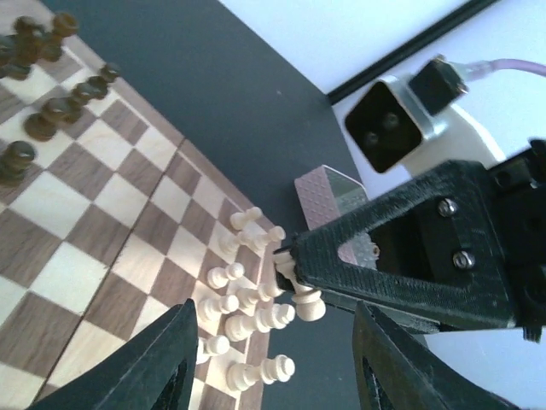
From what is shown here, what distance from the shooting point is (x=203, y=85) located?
1.349 ft

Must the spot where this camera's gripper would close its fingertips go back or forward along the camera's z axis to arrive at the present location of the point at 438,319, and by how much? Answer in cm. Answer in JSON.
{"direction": "forward", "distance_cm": 2.5}

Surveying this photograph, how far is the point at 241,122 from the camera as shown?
451mm

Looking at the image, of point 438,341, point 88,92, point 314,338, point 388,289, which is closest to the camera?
point 388,289

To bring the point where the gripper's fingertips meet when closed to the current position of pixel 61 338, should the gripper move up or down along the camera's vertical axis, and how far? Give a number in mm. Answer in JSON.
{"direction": "down", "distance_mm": 30}

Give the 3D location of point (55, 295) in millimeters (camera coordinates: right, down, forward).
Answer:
(-108, 44, 163)

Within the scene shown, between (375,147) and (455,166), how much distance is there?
0.058 metres

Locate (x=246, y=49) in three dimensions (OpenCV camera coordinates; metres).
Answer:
(-0.047, -0.275, 0.582)

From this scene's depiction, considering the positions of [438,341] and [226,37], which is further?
[438,341]

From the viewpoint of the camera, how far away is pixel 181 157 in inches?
11.10

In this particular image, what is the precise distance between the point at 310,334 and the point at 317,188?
0.200 meters

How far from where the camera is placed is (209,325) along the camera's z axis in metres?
0.234

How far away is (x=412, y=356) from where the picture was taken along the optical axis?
0.062 m

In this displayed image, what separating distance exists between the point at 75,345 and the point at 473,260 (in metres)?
0.181

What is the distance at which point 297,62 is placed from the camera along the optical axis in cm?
81.0

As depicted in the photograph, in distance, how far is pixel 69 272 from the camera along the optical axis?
17.3 cm

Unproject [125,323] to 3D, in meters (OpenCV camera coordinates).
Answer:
(-0.083, 0.065, 0.186)

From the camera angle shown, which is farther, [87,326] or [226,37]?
[226,37]

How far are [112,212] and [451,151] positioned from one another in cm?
19.7

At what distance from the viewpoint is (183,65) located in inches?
15.55

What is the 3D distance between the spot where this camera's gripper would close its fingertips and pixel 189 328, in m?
0.024

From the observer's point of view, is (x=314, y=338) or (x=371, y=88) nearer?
(x=371, y=88)

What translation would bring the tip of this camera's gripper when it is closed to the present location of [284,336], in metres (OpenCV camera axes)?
(0.010, 0.095, 0.238)

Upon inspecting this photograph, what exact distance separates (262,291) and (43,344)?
5.57 inches

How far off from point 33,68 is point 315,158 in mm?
475

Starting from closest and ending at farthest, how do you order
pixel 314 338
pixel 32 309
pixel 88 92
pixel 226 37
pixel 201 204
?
pixel 32 309
pixel 88 92
pixel 201 204
pixel 314 338
pixel 226 37

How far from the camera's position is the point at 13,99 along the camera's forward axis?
0.188 m
